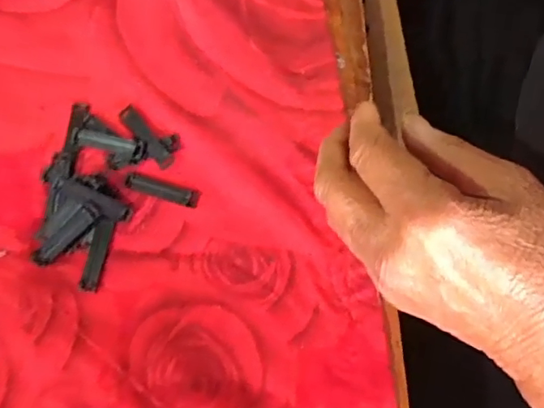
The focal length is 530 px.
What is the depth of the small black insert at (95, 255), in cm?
31.0
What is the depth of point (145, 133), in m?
0.318
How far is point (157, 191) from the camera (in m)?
0.315
